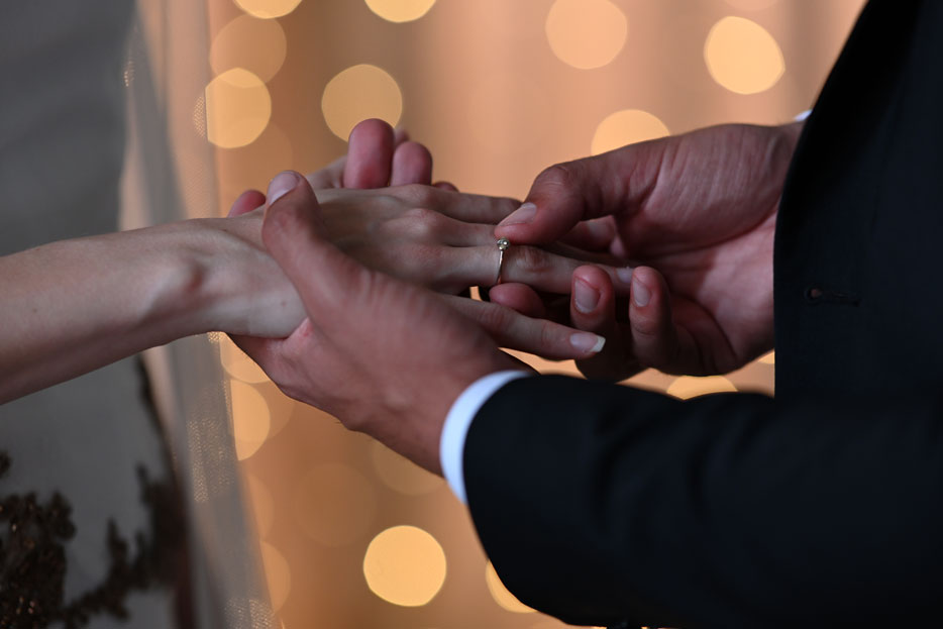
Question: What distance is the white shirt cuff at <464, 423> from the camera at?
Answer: 0.686 metres

